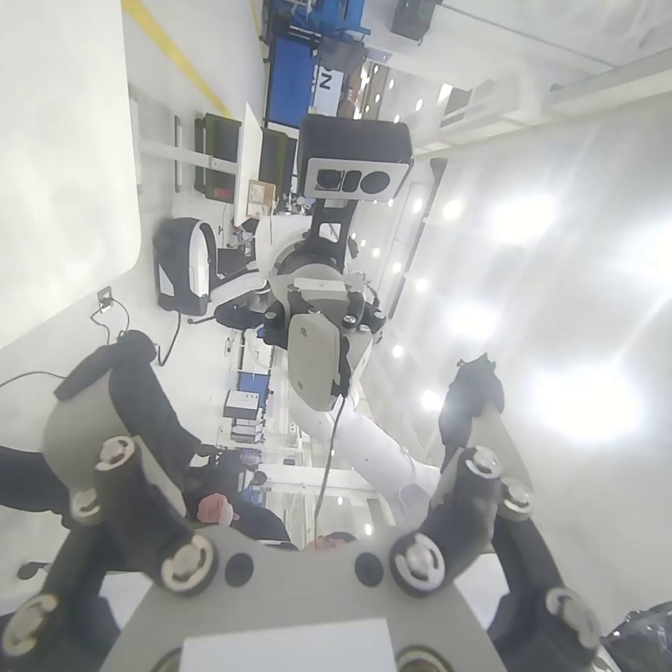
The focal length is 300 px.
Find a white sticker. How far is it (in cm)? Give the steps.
Pixel: (288, 662)
Edges: (178, 666), (395, 666)
Span in the image = 395 - 178 = 217 px
Actual span ≈ 3.4 cm
Depth = focal length · actual span / span in the image = 300 · 3.4 / 217 = 4.7 cm
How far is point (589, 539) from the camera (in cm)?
352.1
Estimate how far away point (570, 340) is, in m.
3.840
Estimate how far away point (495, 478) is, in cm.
7.4
